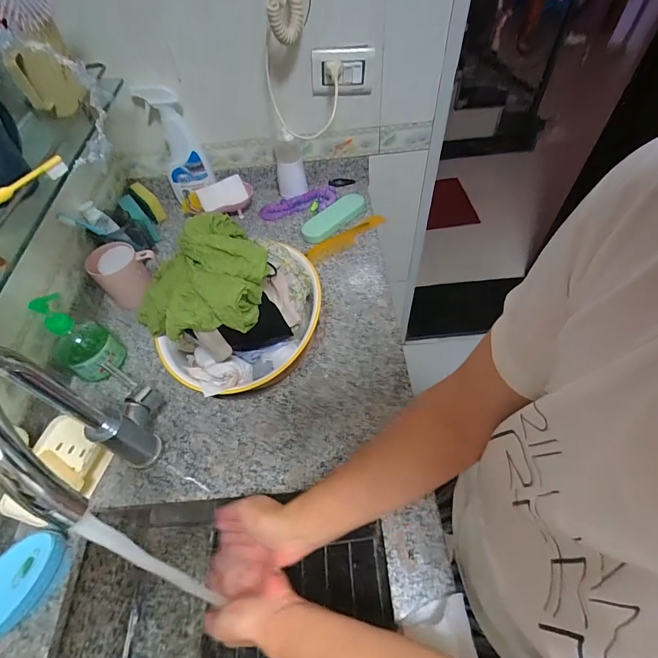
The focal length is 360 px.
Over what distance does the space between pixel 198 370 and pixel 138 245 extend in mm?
326

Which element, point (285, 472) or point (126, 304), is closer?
point (285, 472)

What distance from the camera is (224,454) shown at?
533 mm

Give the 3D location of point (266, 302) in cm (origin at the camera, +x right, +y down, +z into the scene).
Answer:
(-9.8, -4.1, 56.6)

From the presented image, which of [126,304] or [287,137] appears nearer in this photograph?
[126,304]

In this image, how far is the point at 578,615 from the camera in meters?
0.21

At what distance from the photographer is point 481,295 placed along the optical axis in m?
1.67

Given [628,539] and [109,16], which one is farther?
[109,16]

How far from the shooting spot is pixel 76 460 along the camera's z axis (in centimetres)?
50.8

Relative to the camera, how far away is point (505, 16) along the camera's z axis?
1.80 metres

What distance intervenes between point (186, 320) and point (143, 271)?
0.22 m

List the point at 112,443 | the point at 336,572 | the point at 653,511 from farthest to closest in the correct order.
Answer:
the point at 336,572
the point at 112,443
the point at 653,511

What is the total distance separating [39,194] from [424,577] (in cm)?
64.3

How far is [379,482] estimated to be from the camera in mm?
358

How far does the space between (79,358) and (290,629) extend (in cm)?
48.7

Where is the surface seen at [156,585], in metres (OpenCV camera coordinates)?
(-0.288, 0.430, 0.611)

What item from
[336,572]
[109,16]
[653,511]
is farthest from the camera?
[109,16]

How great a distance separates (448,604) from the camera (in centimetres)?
39.9

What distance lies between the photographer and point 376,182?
0.92 metres

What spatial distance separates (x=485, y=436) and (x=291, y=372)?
337mm

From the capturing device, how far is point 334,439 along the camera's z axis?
0.54 meters

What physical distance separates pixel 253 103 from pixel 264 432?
2.136ft

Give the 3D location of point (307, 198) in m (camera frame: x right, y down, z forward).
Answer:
(-0.051, -0.306, 0.852)
